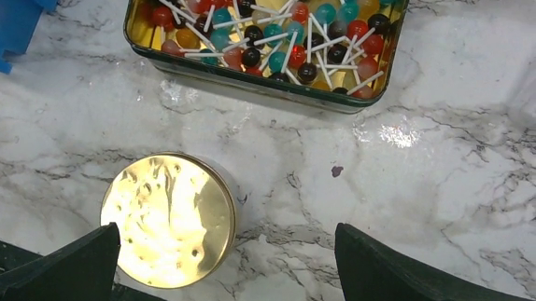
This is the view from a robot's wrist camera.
**Determine which is closer to the fingertips between the marble and the gold lid.**
gold lid

